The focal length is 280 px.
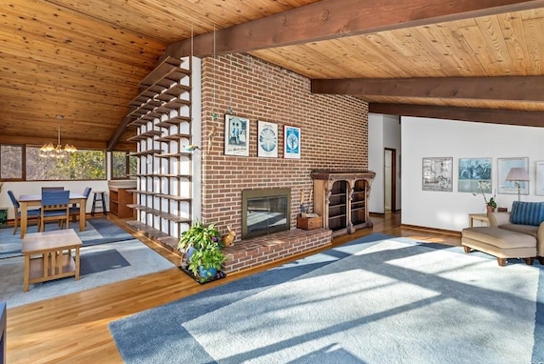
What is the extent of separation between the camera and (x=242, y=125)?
14.5 feet

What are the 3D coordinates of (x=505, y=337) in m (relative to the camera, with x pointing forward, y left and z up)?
(2.28, -1.92, -1.28)

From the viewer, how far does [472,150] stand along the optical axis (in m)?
5.74

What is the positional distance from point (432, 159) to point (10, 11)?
7766 millimetres

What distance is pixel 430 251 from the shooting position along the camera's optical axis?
4655mm

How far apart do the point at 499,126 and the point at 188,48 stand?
591cm

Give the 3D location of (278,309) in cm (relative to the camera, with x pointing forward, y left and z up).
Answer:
(279, -7, -123)

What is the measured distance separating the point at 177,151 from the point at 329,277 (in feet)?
10.1

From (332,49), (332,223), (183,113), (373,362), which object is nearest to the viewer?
(373,362)

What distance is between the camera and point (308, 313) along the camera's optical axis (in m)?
2.71

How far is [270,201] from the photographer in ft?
16.1

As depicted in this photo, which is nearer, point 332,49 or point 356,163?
point 332,49

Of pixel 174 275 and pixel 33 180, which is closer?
pixel 174 275

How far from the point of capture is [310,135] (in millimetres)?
5583

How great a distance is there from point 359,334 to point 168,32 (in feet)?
14.6

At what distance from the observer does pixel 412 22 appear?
84.0 inches

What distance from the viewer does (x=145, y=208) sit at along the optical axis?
560 cm

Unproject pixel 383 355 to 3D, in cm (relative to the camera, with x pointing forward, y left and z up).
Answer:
(209, -83, -128)

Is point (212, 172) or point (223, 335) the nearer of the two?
point (223, 335)

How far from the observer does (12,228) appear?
668cm

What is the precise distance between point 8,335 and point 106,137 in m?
7.10

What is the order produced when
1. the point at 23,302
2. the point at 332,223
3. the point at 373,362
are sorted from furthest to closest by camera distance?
1. the point at 332,223
2. the point at 23,302
3. the point at 373,362

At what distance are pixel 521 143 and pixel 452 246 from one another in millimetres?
2415
